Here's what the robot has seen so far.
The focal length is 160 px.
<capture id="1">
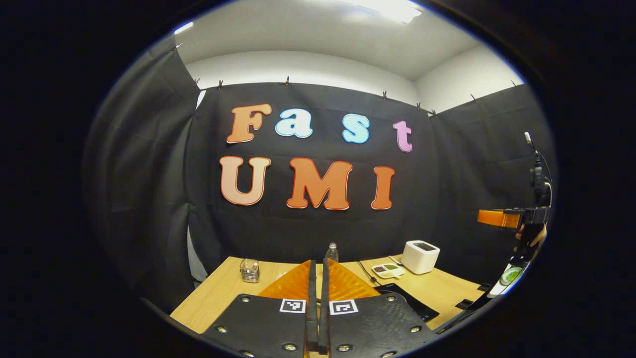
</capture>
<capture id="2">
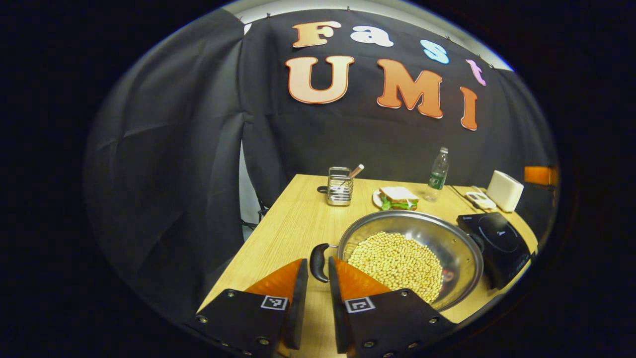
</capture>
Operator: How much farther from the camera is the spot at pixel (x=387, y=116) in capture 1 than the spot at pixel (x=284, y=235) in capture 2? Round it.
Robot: 57 centimetres.
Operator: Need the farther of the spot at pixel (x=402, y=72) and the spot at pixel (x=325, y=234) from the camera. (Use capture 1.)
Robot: The spot at pixel (x=402, y=72).
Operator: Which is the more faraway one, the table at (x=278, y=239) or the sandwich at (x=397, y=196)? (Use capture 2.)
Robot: The sandwich.
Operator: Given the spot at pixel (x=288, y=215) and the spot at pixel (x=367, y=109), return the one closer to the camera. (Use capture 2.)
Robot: The spot at pixel (x=288, y=215).
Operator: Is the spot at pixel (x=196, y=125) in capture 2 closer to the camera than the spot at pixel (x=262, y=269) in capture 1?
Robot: Yep.
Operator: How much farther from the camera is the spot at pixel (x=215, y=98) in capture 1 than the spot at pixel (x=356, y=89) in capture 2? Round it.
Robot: 18 centimetres.
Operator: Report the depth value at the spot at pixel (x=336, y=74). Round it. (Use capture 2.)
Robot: 56 centimetres.
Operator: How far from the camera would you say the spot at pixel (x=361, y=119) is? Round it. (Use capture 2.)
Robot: 66 centimetres.
